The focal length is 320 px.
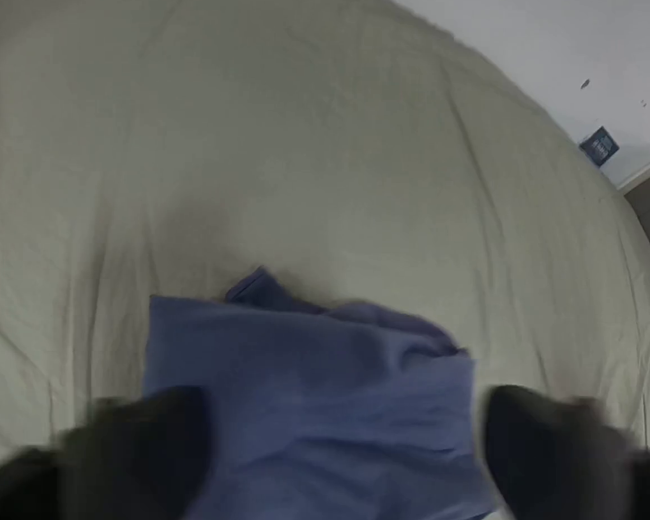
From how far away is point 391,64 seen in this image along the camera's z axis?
48.8 centimetres

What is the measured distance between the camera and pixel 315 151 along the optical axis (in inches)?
12.68

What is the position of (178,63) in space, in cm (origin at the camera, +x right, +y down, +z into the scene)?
(-16.8, -21.7, 28.8)

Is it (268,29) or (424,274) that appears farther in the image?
(268,29)

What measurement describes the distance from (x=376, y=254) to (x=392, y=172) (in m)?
0.117

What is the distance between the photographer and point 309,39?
41.3 cm

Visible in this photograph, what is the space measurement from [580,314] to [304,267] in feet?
1.715

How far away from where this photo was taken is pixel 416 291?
306 millimetres

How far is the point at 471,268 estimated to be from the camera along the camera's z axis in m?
0.356

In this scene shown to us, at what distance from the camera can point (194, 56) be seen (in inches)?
11.89

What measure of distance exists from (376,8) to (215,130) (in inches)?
26.08

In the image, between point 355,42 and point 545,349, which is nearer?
point 545,349

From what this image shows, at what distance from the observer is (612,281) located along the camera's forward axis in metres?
0.605

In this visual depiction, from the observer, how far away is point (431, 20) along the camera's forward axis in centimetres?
74.3

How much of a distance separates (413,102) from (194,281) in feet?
1.413

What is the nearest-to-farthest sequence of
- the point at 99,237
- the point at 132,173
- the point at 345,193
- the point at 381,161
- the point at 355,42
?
1. the point at 99,237
2. the point at 132,173
3. the point at 345,193
4. the point at 381,161
5. the point at 355,42

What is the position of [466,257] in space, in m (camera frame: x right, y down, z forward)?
(0.170, -0.002, 0.359)

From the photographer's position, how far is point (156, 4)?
307 mm

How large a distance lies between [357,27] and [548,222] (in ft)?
1.770

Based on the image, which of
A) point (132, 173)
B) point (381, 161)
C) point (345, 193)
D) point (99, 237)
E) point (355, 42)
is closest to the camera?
point (99, 237)

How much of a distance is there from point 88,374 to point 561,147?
1.300m

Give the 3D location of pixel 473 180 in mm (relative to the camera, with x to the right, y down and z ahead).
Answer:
(224, -121, 440)

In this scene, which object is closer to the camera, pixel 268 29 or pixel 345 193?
pixel 345 193
